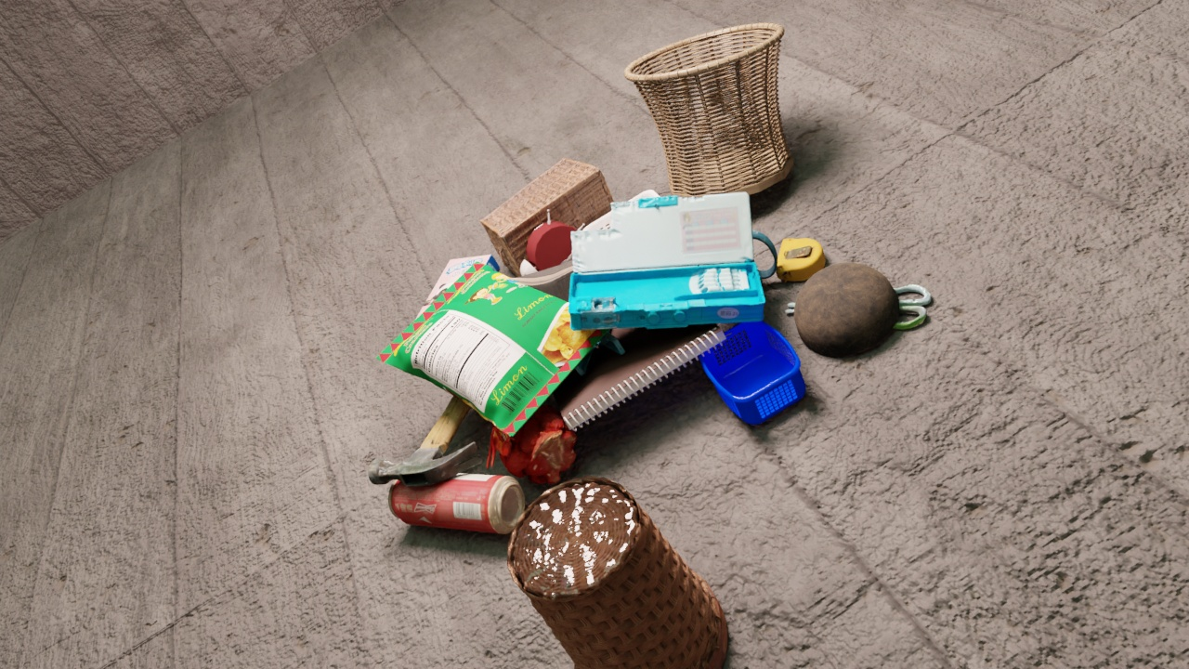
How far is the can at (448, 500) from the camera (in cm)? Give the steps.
Edge pixels: (388, 497), (525, 506)
True span across the view ~ 16.5 cm
Apparent span = sqrt((525 - 388)**2 + (506 - 497)**2) = 137 px
Focal length ~ 850 px
Depth = focal length * true span / apparent span = 850 * 16.5 / 137 = 102.4 cm
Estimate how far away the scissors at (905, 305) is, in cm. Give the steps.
Edge pixels: (787, 315), (931, 295)
True span across the view ~ 17.5 cm
Apparent span = sqrt((931 - 787)**2 + (315 - 295)**2) = 145 px
Depth = focal length * true span / apparent span = 850 * 17.5 / 145 = 102.6 cm
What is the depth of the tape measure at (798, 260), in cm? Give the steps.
Edge pixels: (778, 260), (826, 260)
True span across the view ~ 6.3 cm
Apparent span = 826 - 778 = 48 px
Depth = focal length * true span / apparent span = 850 * 6.3 / 48 = 111.6 cm
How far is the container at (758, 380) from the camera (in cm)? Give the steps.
Edge pixels: (729, 329), (781, 411)
True span across the view ~ 11.2 cm
Apparent span = sqrt((781 - 729)**2 + (411 - 329)**2) = 97 px
Depth = focal length * true span / apparent span = 850 * 11.2 / 97 = 98.1 cm
